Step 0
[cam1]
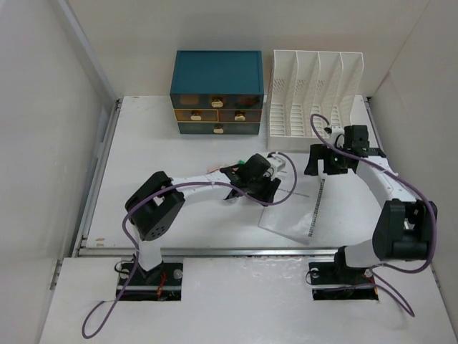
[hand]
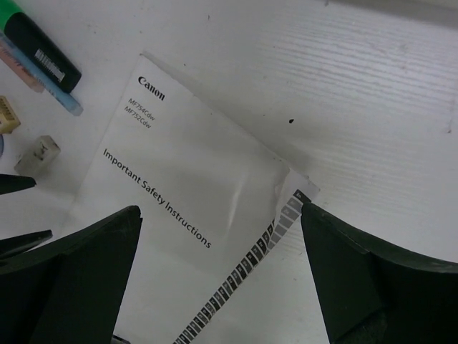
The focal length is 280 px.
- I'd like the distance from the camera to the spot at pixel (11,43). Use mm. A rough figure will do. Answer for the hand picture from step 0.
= 260
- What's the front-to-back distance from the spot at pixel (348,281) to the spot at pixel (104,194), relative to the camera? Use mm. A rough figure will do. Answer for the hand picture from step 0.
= 194
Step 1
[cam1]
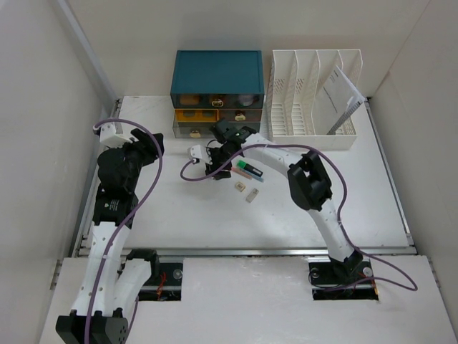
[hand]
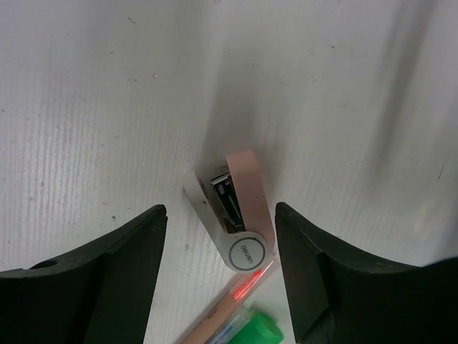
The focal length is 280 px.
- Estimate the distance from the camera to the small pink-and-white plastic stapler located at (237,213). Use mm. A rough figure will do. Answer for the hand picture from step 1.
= 158
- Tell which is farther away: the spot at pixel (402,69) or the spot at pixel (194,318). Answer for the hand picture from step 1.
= spot at pixel (194,318)
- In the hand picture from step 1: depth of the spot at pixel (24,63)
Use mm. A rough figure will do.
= 144
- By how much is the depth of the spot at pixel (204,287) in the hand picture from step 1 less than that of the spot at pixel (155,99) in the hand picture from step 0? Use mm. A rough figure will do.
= 54
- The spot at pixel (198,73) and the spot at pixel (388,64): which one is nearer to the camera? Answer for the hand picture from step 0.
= spot at pixel (388,64)
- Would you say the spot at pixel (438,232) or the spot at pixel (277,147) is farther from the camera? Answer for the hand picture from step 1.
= spot at pixel (438,232)
